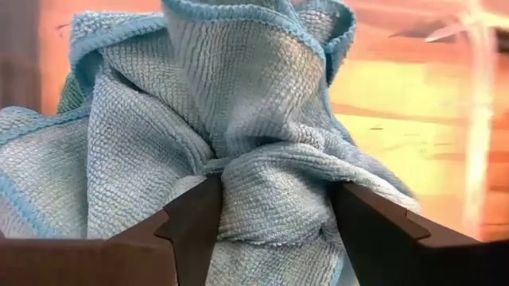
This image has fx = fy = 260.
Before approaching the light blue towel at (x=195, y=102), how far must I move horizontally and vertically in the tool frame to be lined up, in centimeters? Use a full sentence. It's 3.8 cm to the left and 3.4 cm up in the gripper's frame.
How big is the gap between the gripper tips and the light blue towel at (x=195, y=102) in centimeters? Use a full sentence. The light blue towel at (x=195, y=102) is located 5.5 cm from the end effector's fingertips.
